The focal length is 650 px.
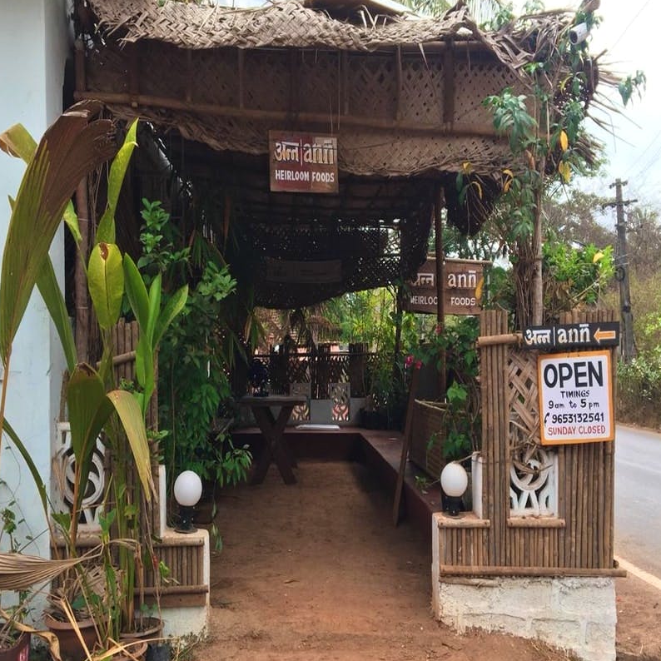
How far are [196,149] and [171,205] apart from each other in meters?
0.44

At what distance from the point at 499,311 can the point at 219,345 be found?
1.68m

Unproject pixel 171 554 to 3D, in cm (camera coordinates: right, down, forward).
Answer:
(-79, 112, 322)

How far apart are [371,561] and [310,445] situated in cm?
392

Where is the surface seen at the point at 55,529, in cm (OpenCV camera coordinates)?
(-135, 97, 316)

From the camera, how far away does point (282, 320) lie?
39.6ft

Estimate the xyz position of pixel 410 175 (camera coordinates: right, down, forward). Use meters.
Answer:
(0.48, -0.93, 3.90)

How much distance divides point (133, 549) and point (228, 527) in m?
2.39

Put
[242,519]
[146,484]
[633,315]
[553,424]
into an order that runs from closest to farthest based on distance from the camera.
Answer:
[146,484]
[553,424]
[242,519]
[633,315]

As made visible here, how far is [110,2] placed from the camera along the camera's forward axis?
11.0 feet

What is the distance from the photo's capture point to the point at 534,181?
3.44m

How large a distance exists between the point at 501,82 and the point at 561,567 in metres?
2.76

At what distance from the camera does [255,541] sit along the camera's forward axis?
15.6 feet

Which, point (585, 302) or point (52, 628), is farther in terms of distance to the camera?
point (585, 302)

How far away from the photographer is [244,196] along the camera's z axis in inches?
227

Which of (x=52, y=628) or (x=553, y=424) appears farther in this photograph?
(x=553, y=424)

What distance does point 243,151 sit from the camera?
12.3ft

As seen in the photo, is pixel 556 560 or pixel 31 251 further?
pixel 556 560

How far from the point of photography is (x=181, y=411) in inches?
141

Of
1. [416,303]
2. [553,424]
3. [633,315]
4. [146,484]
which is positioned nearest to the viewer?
[146,484]

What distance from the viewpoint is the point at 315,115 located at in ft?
12.3

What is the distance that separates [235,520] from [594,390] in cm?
315

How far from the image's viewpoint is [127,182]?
163 inches
